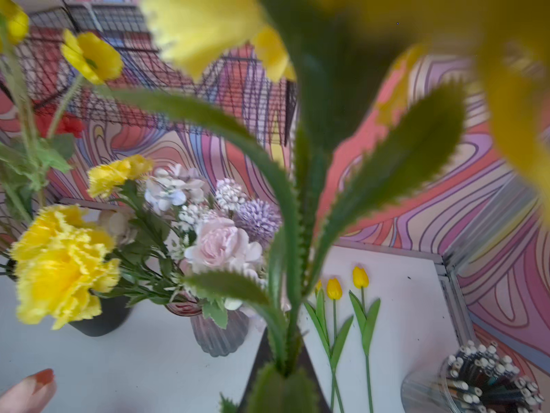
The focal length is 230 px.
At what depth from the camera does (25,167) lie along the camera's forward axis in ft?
0.892

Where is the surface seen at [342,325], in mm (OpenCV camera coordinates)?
(143, 234, 484)

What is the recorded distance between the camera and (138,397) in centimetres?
41.7

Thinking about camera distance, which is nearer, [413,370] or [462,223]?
[413,370]

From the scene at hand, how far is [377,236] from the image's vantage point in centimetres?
60.6

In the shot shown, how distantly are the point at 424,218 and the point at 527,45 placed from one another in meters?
0.541

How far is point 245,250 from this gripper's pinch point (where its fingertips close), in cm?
14.7

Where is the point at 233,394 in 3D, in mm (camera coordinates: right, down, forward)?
(-73, 314, 415)

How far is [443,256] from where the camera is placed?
1.947 ft

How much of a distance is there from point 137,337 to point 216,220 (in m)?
0.392

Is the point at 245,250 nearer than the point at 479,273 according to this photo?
Yes

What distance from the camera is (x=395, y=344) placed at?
0.457 metres

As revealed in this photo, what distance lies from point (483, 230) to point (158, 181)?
0.626 metres

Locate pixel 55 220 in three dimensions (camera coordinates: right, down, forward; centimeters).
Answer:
(-21.4, 1.3, 22.9)

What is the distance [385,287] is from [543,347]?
0.802 feet

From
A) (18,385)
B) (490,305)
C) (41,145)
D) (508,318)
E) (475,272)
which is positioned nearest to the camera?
(18,385)

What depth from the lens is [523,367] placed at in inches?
15.52

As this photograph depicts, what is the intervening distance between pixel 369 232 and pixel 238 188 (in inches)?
17.07

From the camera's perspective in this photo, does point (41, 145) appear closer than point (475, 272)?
Yes

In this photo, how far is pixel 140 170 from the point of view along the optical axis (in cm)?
28.8

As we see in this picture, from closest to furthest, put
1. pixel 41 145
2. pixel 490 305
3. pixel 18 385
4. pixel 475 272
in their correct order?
pixel 18 385 → pixel 41 145 → pixel 490 305 → pixel 475 272

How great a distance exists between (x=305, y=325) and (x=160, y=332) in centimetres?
30.2

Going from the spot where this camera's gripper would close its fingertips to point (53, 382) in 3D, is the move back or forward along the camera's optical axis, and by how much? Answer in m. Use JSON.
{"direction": "forward", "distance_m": 0.120}

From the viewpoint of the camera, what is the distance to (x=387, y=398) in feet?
1.324

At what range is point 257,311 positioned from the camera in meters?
0.086

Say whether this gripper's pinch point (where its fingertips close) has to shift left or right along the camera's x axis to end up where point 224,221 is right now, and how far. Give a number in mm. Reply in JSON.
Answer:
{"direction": "left", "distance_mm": 58}

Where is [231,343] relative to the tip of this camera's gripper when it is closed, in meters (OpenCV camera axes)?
(-0.083, 0.186, 0.336)
